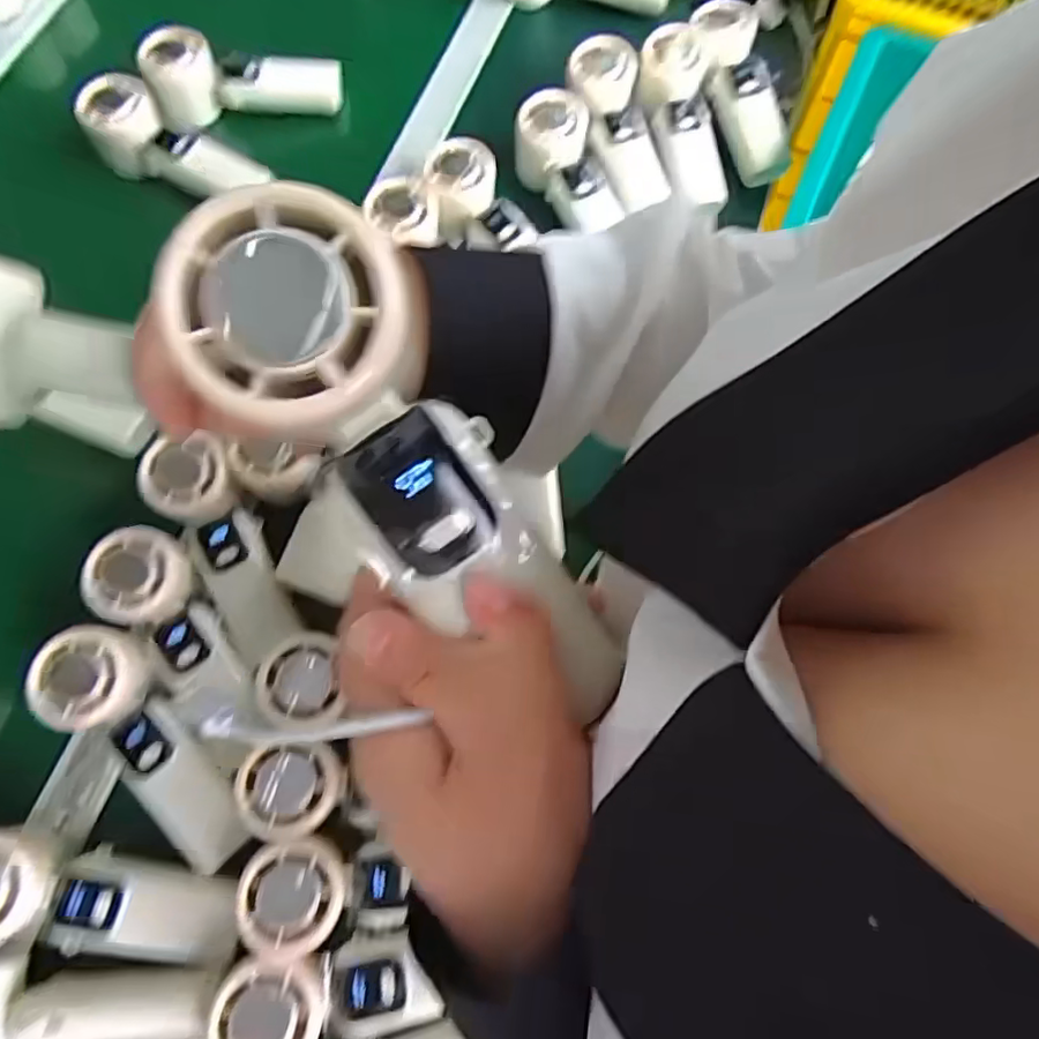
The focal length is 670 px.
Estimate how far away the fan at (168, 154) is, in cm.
59.4
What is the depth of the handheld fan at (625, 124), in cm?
58.0
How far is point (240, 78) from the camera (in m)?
0.595
